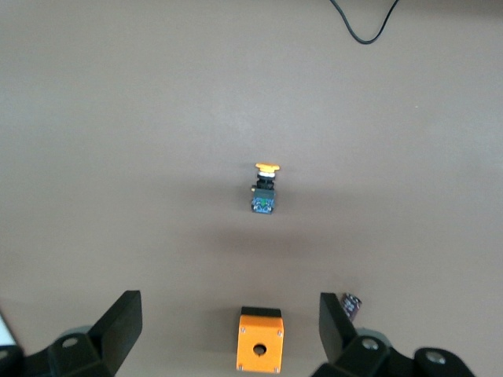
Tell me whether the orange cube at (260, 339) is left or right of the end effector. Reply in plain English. The orange cube at (260, 339) is positioned to the gripper's right.
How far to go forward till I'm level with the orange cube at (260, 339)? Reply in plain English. Ignoring sideways offset, the orange cube at (260, 339) is ahead of the fingertips along the tool axis by 0.30 meters.
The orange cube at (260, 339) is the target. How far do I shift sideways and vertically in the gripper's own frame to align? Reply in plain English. The sideways and vertical offset from the gripper's axis to the orange cube at (260, 339) is 0.02 meters to the right and 0.22 meters down.
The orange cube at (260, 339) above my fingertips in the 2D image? No.
